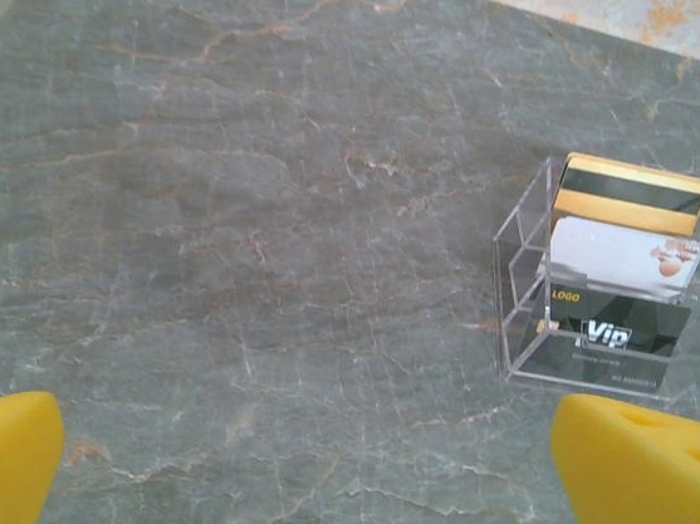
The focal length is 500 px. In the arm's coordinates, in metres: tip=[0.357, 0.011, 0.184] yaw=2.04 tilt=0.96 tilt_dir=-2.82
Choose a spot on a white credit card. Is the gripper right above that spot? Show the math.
White credit card: at (655, 264)
Where the gripper would land: (243, 466)
Error right in the picture ~ 0.226 m
Error up in the picture ~ 0.102 m
Picture right, in the arm's axes = (cos(yaw), sin(yaw)) = (cos(2.04), sin(2.04)) = (-0.452, 0.892)
Picture up, in the arm's axes = (-sin(yaw), cos(yaw)) = (-0.892, -0.452)
Move = error right * picture right + error up * picture up = 0.226 * (-0.452, 0.892) + 0.102 * (-0.892, -0.452) = (-0.193, 0.155) m
Target = tip + move = (0.357, 0.011) + (-0.193, 0.155) = (0.164, 0.166) m
Distance to move = sqrt((-0.193)**2 + 0.155**2) = 0.248 m
Lined up (within 0.02 m)? 0.248 >= 0.02, so no
